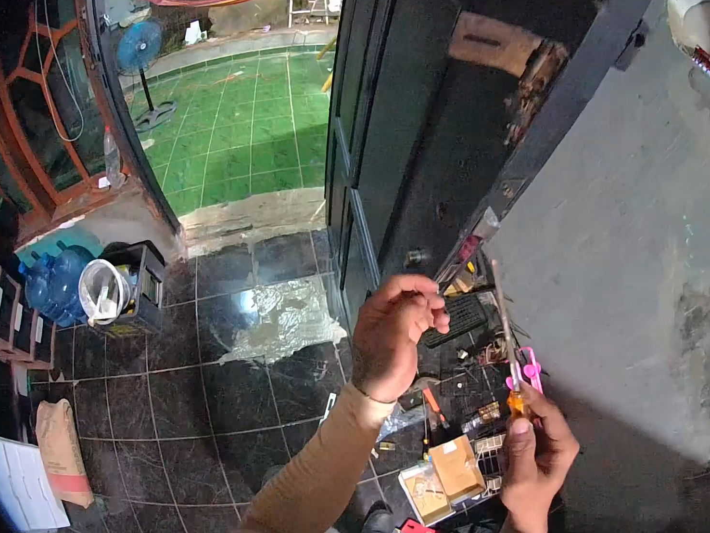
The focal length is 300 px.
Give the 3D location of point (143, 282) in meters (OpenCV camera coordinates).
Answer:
(-0.965, 0.060, 1.091)

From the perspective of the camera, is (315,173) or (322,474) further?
(315,173)

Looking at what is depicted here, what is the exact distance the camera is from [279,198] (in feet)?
5.152

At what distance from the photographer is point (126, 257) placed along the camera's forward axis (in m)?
1.842

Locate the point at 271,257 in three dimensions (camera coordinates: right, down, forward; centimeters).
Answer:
(-41.0, -4.3, 142.1)

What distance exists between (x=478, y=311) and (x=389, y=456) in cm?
79.5

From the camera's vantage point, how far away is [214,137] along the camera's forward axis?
1.803 m

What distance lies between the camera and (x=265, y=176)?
5.551 ft

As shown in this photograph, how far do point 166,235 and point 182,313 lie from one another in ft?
1.263

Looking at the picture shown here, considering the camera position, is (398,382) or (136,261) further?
(136,261)

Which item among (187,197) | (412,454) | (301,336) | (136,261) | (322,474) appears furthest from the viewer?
(136,261)

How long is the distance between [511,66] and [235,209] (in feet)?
5.192

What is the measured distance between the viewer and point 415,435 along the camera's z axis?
1043 millimetres

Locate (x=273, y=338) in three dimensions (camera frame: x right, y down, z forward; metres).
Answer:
(-0.355, 0.303, 1.212)

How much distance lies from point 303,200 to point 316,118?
0.795 m

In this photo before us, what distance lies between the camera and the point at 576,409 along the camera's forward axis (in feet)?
2.973

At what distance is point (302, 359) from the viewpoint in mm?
1200

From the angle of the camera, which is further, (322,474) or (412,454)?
(412,454)

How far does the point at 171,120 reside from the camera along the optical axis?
191.9 cm

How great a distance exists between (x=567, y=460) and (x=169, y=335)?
57.92 inches

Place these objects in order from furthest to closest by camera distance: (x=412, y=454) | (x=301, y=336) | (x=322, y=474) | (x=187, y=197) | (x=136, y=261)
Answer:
(x=136, y=261)
(x=187, y=197)
(x=301, y=336)
(x=412, y=454)
(x=322, y=474)

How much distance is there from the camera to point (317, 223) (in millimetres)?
1516

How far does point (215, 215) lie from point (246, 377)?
0.856m
